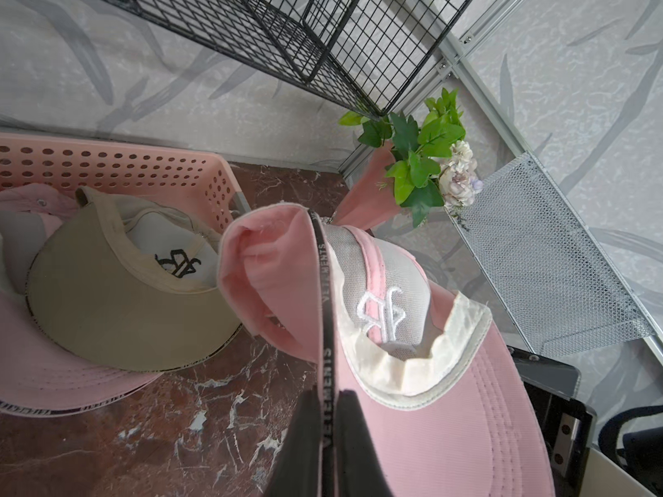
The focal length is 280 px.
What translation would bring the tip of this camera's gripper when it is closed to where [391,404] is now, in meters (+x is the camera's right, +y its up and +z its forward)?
(0.031, -0.024, 0.047)

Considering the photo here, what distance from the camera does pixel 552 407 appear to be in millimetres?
219

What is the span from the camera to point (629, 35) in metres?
0.507

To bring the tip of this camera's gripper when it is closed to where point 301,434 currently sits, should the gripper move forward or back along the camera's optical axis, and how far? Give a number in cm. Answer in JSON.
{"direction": "back", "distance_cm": 2.5}

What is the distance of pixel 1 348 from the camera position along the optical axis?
0.540 feet

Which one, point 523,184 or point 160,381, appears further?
point 523,184

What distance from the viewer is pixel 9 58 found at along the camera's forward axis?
0.290 m

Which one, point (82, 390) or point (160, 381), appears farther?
point (160, 381)

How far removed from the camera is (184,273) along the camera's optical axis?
306 millimetres

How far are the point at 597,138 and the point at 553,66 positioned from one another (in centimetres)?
16.2

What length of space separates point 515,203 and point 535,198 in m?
0.038

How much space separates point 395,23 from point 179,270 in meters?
0.539

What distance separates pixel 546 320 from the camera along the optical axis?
0.612m

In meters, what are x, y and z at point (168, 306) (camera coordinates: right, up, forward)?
(-0.153, -0.051, 0.260)

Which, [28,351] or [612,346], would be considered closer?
[28,351]

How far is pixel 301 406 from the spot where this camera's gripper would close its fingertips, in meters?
0.016

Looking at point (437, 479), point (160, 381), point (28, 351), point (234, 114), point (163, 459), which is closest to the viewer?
point (437, 479)

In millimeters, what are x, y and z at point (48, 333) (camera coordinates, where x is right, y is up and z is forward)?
(-199, -55, 193)

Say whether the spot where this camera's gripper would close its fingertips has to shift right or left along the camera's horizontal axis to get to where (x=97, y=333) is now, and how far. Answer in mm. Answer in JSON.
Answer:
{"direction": "left", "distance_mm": 176}

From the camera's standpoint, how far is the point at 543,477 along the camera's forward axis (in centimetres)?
14.7

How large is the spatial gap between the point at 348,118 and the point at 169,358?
35.6 cm

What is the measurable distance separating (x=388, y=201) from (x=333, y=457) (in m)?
0.450

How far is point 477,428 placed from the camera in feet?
0.523

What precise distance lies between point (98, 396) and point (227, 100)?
438 millimetres

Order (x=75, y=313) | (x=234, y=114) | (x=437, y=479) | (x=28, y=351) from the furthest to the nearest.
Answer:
(x=234, y=114) > (x=75, y=313) > (x=28, y=351) > (x=437, y=479)

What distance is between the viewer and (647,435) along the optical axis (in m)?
0.219

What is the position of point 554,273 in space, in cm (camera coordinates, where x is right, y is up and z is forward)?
(47.5, -5.1, 60.2)
